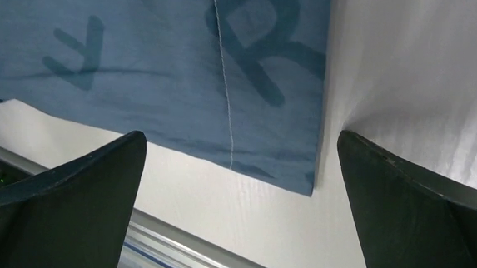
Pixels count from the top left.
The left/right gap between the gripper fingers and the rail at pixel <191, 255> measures 2.1 in left.
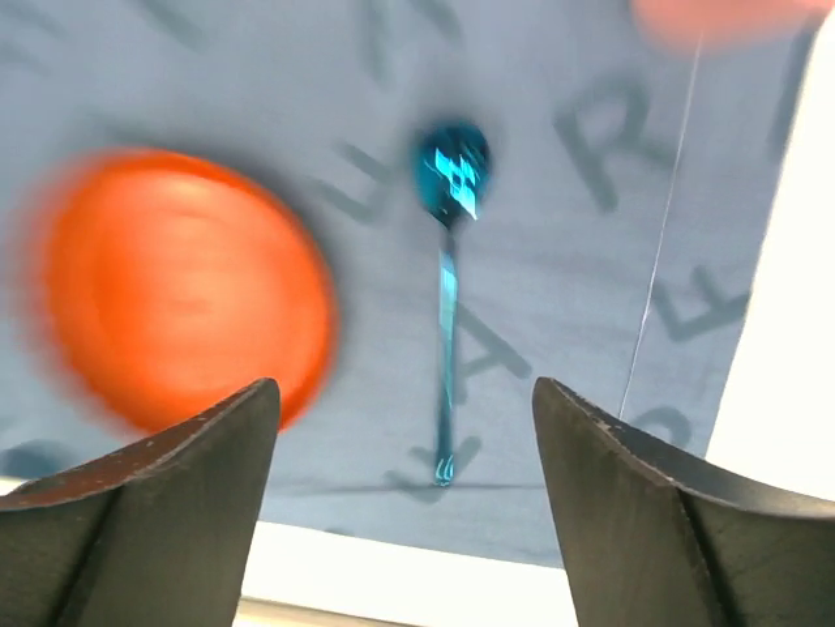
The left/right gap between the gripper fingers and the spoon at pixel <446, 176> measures 0.7 in right.
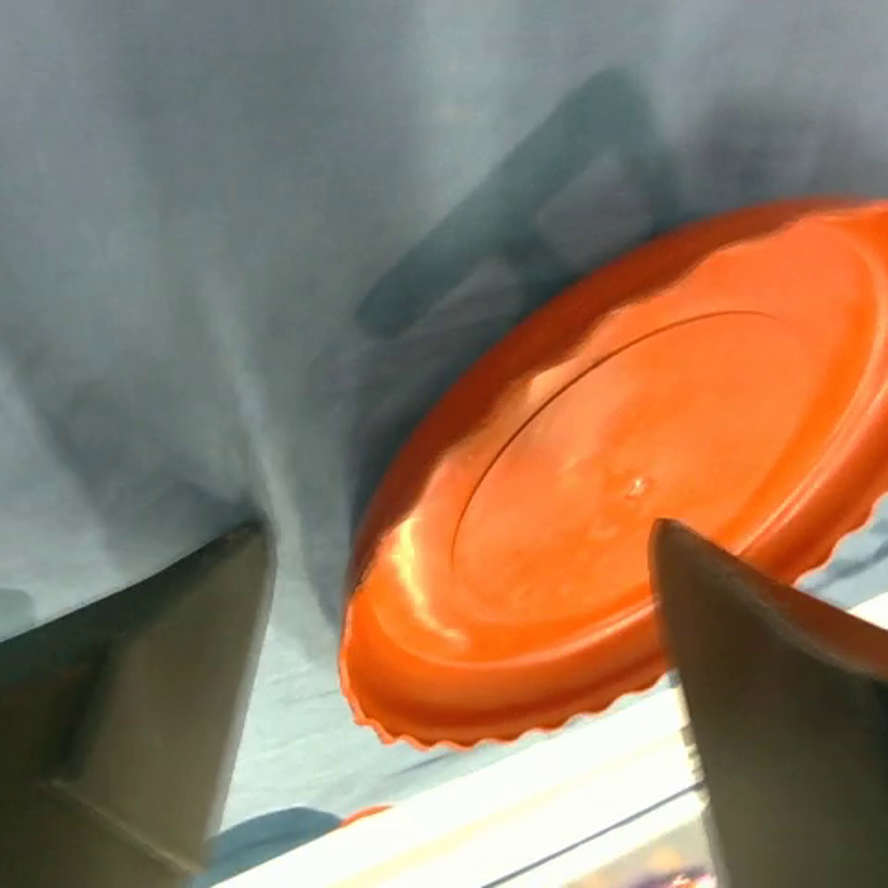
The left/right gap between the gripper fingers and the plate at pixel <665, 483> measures 2.1 in right.
